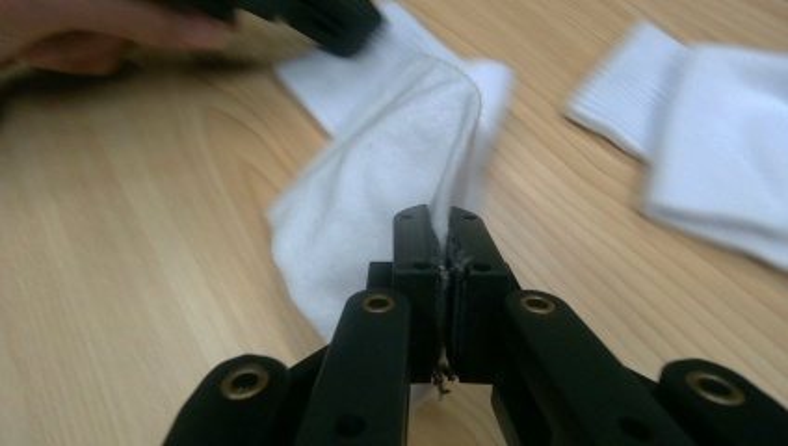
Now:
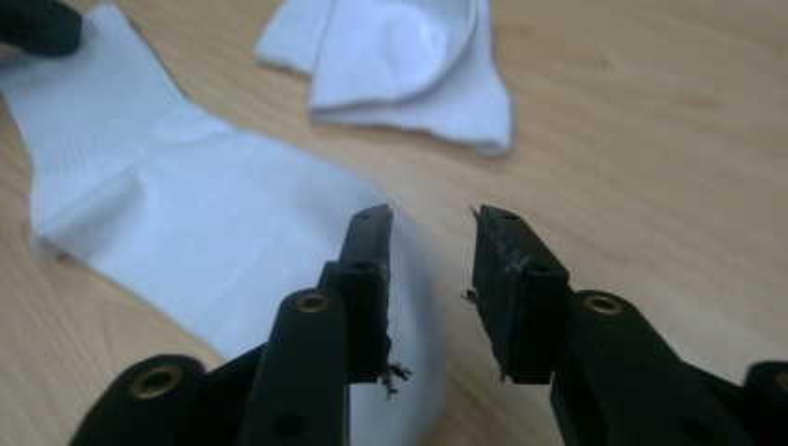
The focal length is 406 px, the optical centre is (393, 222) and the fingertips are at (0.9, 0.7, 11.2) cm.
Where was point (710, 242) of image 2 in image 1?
out of view
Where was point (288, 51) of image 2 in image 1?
[611, 116]
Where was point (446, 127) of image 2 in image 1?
out of view
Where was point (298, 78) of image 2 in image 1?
[620, 154]
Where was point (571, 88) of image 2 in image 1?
out of view
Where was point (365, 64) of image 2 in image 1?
[730, 168]
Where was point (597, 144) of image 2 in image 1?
out of view
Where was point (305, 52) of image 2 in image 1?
[632, 124]
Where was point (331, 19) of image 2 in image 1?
[677, 95]
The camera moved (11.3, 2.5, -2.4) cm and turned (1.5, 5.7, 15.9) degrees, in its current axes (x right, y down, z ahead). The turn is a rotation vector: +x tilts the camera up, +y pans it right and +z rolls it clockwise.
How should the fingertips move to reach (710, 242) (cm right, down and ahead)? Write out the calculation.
In image 1: out of view, so can't triangulate
Estimated depth: about 15.0 cm
Right of the camera: about 11.9 cm
Down from the camera: about 0.7 cm
From the fingertips = (right, down, depth) - fingertips = (11.9, 0.7, 15.0) - (0.9, 0.7, 11.2) = (11.0, 0.0, 3.8) cm
Would closing now pinch that exact spot? no
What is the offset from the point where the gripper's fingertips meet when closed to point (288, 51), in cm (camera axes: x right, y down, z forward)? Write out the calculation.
In image 1: (611, 116)
Lens distortion: small
With the camera's turn undone = (611, 116) rotated by (-1.5, -5.7, -15.9) degrees = (527, 84)
Parallax in x = 527 - 288 = 239 px
Pixels from centre = 527 - 393 = 134 px
Depth = (focal length * move right - pixels from centre * move ahead) / parallax = (406 * 11.3 - 134 * (-2.4)) / 239 = (4587.8 - (-321.6)) / 239 = 4909.4 / 239 = 20.5 cm
Right of the camera = (x - centre x) * depth / focal length = (288 - 393) * 20.5 / 406 = -5.3 cm
Down from the camera = (y - centre y) * depth / focal length = (51 - 222) * 20.5 / 406 = -8.6 cm
From the fingertips = (right, down, depth) - fingertips = (-5.3, -8.6, 20.5) - (0.9, 0.7, 11.2) = (-6.2, -9.3, 9.3) cm
Would closing now pinch that exact spot? no
